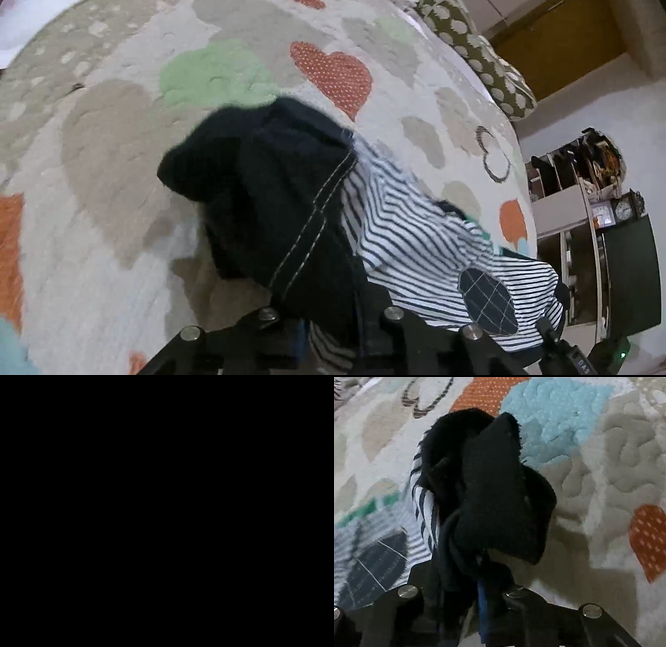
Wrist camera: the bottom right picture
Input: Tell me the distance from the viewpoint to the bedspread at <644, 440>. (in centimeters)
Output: Approximately 14.5 cm.
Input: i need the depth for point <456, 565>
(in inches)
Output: 3.5 in, roughly.
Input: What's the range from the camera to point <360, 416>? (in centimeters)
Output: I'd say 38.7 cm.
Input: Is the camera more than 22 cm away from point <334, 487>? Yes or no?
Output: yes
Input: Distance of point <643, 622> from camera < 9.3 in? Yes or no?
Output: yes
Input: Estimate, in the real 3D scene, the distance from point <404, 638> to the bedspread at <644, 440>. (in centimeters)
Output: Approximately 17.0 cm.
